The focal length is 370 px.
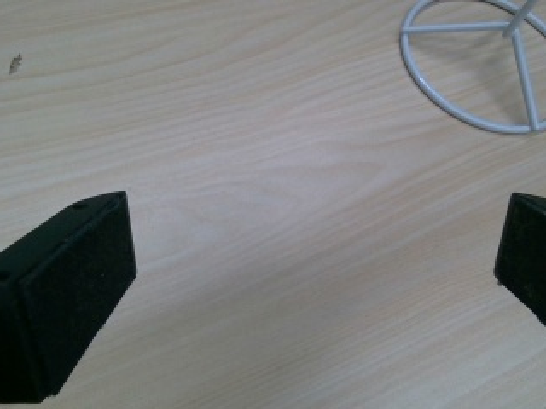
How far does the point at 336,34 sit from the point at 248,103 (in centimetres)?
9.2

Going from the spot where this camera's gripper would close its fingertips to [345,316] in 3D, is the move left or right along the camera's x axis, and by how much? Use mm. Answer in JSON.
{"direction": "right", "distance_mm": 22}

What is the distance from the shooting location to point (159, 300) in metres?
0.18

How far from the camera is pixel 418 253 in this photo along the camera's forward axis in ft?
0.68

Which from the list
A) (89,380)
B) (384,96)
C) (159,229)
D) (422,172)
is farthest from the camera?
(384,96)

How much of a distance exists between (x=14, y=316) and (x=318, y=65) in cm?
23.8

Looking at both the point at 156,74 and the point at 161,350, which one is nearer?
the point at 161,350

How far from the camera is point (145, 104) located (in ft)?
0.75

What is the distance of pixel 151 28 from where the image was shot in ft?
0.83

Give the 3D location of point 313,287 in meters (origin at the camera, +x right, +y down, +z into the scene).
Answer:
(0.021, 0.044, 0.194)

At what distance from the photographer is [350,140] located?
0.23m

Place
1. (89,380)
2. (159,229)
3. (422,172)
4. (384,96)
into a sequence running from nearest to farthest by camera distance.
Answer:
1. (89,380)
2. (159,229)
3. (422,172)
4. (384,96)

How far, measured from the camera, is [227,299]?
0.617 feet

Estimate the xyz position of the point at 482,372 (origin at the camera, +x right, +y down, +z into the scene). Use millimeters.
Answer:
(107, 86, 184)

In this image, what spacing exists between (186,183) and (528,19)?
1.006 ft

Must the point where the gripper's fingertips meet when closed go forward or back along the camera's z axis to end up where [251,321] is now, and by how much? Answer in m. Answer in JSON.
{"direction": "forward", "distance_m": 0.073}

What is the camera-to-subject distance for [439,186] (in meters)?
0.23

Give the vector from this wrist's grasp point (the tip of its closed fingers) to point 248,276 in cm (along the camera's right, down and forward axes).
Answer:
(-2.8, 3.1, 8.1)

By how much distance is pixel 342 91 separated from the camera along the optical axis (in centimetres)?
24.7

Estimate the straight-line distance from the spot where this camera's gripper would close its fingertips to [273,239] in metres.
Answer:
0.09

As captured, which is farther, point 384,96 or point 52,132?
point 384,96

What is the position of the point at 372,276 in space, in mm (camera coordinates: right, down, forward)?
(54, 39, 199)

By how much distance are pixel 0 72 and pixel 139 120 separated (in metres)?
0.09

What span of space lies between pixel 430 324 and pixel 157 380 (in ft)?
0.46

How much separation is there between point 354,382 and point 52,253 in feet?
0.52

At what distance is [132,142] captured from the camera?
0.718 ft

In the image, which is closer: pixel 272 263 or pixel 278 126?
pixel 272 263
